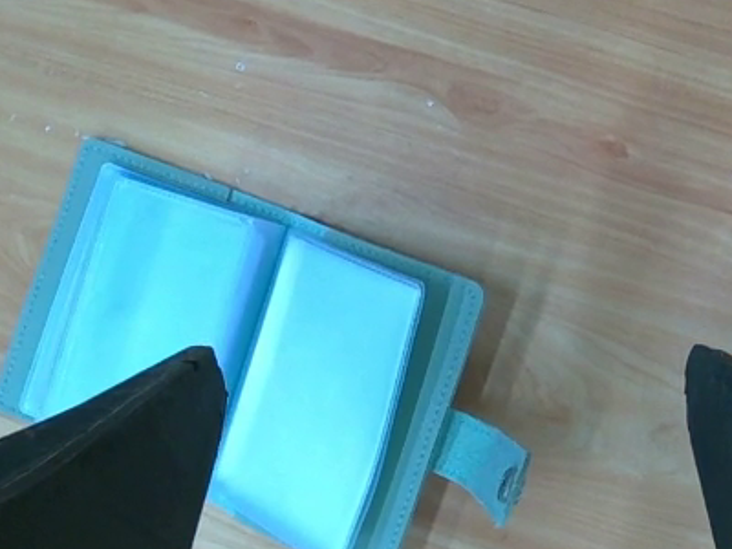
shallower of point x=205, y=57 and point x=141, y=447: Point x=141, y=447.
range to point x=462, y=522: 26.3 centimeters.
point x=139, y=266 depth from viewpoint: 27.8 centimeters.
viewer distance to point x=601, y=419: 25.3 centimeters.
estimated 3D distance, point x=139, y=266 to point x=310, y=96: 8.3 centimeters.
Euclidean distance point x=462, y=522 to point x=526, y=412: 4.3 centimeters.
